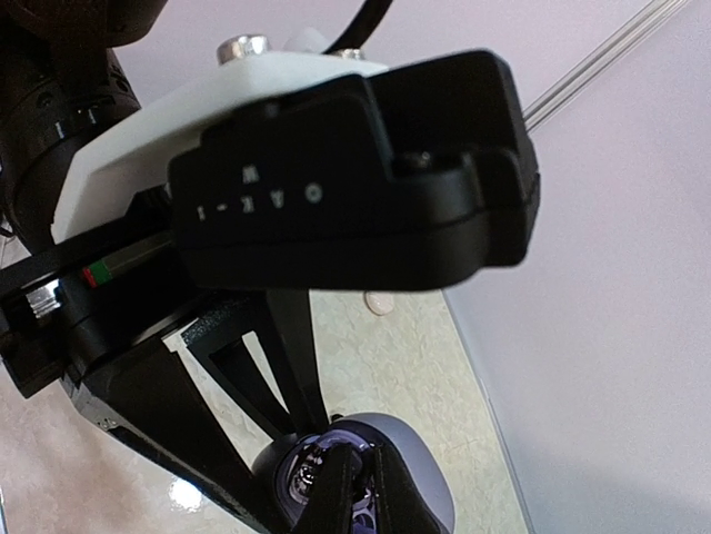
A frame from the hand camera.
Which is farther from the spot the photo was taken from, the spot at pixel (514, 320) or the spot at pixel (557, 47)?
=> the spot at pixel (514, 320)
Which is farther from the spot the photo was taken from, the spot at pixel (659, 434) or the spot at pixel (211, 456)?
=> the spot at pixel (659, 434)
Which is farther from the spot the photo was taken from, the spot at pixel (401, 101) or the spot at pixel (324, 421)?
=> the spot at pixel (324, 421)
What distance separates the spot at pixel (167, 211) from the camera?
=> 87 millimeters
